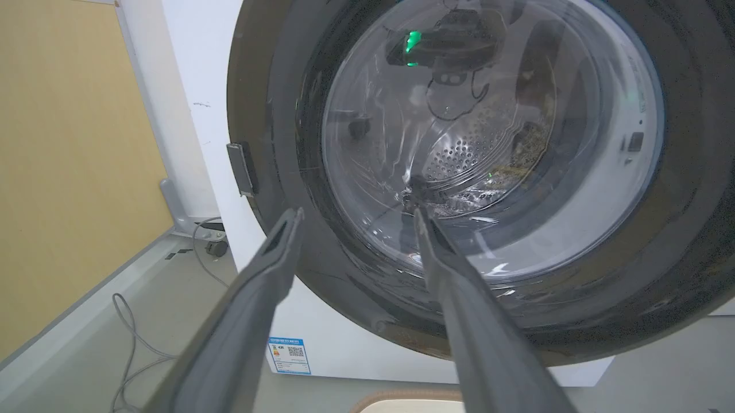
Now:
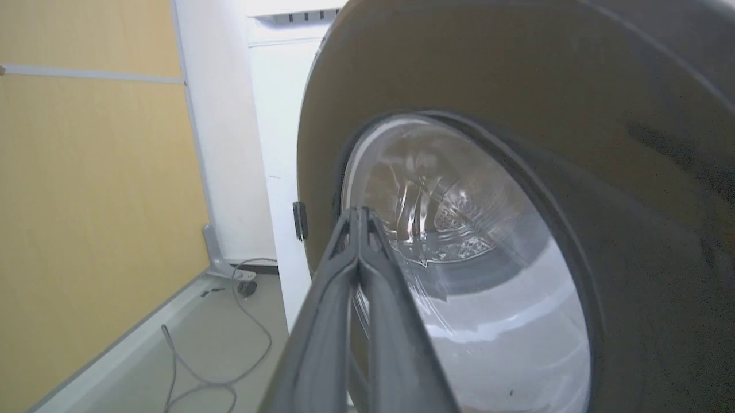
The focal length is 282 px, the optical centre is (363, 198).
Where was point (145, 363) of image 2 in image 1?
[100, 335]
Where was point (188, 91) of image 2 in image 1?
[122, 14]
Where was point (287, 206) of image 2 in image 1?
[222, 148]
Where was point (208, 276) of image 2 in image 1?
[173, 236]
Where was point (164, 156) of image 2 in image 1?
[97, 97]
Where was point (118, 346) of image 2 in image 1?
[67, 318]
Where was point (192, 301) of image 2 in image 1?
[155, 264]
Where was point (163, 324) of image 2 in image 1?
[116, 293]
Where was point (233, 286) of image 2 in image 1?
[199, 247]
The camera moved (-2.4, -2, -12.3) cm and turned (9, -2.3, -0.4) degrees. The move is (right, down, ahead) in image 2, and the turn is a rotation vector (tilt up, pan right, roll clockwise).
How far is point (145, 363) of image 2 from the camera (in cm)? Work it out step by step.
Match in image 1: (100, 335)
Lens distortion: too large to triangulate
Estimated depth ≈ 76.4 cm
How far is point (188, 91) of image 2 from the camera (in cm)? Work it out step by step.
Match in image 1: (122, 14)
Lens distortion: too large to triangulate
Estimated depth ≈ 95.7 cm
